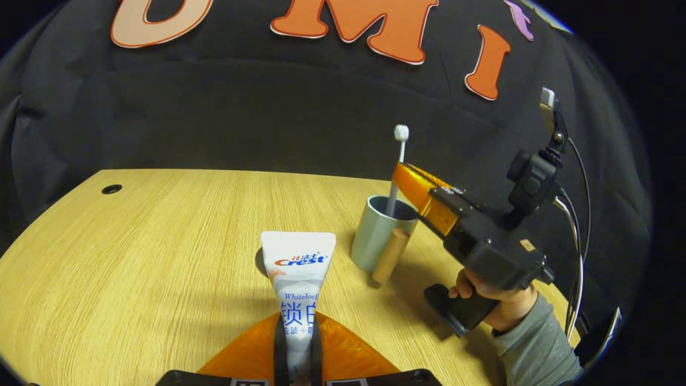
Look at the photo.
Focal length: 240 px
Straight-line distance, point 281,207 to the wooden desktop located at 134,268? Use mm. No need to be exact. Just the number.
320
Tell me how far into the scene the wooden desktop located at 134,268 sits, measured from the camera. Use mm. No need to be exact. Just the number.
226
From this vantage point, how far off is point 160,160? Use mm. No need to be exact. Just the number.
488
